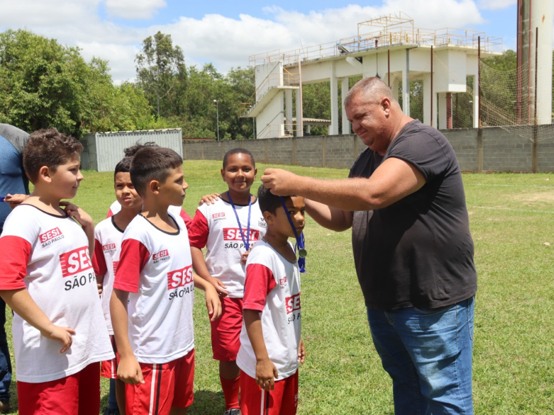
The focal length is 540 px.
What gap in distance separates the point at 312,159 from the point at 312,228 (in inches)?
869

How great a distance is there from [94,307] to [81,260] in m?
0.27

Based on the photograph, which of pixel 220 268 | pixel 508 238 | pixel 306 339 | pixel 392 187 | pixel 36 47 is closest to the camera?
pixel 392 187

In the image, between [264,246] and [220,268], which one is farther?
[220,268]

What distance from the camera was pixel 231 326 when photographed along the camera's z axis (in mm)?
3908

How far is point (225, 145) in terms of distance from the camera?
4126cm

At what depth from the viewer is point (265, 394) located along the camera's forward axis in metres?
2.95

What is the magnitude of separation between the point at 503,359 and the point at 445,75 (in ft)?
111

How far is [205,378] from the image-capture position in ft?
15.2

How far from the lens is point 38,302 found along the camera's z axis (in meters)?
2.76

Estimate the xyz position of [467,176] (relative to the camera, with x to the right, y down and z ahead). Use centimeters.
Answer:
(900, -146, 2540)

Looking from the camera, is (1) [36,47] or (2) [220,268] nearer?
(2) [220,268]

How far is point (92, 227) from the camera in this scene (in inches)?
134

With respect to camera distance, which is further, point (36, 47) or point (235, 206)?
point (36, 47)

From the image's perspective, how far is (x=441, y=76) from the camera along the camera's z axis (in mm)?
35914

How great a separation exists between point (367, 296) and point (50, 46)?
126 ft

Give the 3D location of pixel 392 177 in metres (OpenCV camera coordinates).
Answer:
(0.56, -0.14, 2.59)

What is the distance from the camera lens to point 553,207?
46.7ft

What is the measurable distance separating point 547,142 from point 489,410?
24020mm

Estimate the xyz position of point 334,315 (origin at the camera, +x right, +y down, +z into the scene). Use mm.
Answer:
(656, 1225, 6091)

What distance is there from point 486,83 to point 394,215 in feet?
106

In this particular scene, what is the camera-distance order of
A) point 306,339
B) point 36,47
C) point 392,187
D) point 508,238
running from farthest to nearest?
point 36,47 > point 508,238 > point 306,339 > point 392,187

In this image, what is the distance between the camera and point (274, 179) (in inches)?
104
